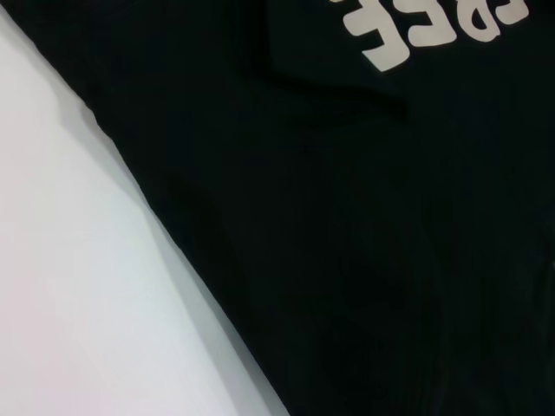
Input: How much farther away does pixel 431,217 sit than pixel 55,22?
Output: 4.6 centimeters
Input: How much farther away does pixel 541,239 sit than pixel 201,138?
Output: 6.6 centimeters
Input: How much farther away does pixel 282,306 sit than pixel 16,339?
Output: 3.5 centimeters
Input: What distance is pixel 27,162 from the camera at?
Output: 19.1 centimeters
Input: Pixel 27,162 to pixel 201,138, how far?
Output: 6.5 centimeters
